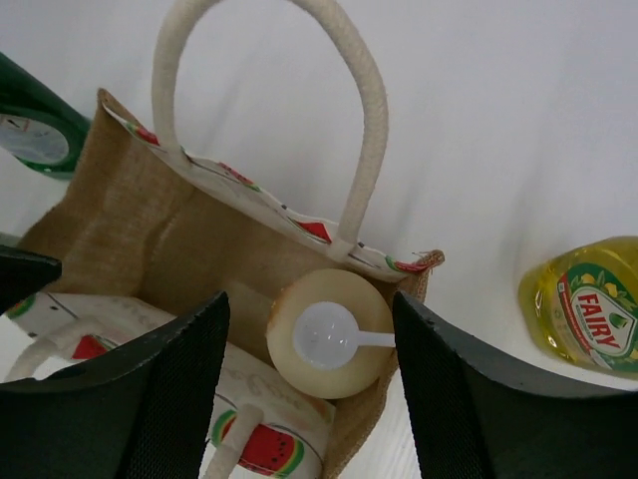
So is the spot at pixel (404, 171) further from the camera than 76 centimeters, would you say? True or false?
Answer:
false
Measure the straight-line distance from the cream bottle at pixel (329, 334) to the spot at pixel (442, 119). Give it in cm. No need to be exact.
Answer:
28 centimeters
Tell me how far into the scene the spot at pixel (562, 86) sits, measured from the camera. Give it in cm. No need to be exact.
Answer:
37 centimeters
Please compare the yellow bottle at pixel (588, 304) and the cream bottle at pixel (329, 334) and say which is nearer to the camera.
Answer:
the cream bottle
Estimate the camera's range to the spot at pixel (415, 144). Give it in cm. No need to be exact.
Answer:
37 centimeters
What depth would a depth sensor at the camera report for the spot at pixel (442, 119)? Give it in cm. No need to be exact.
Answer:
37 centimeters
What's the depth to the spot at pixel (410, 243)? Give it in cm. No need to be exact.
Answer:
35 centimeters
